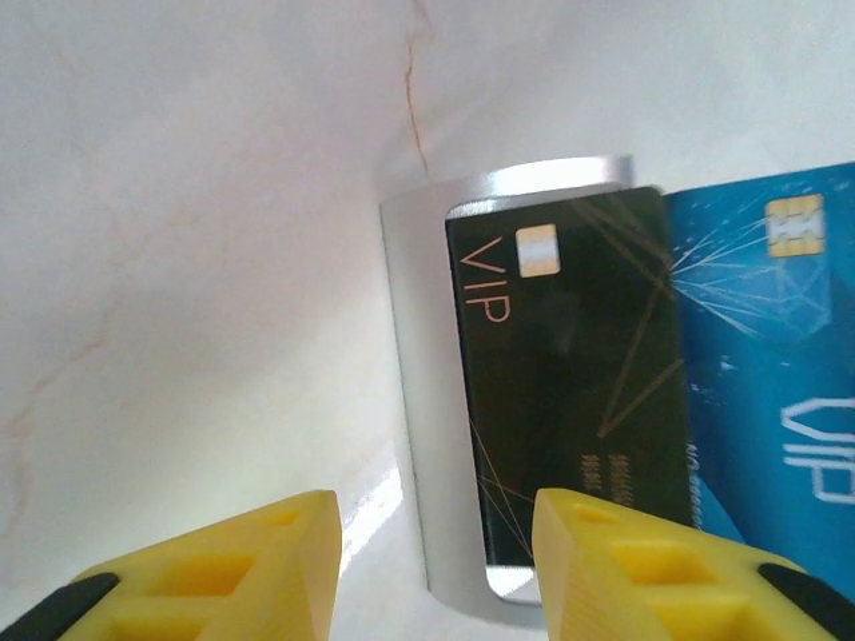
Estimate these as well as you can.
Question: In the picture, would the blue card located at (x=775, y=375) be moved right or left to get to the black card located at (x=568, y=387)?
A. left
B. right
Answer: A.

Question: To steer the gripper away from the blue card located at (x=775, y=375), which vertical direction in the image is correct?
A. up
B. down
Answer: B.

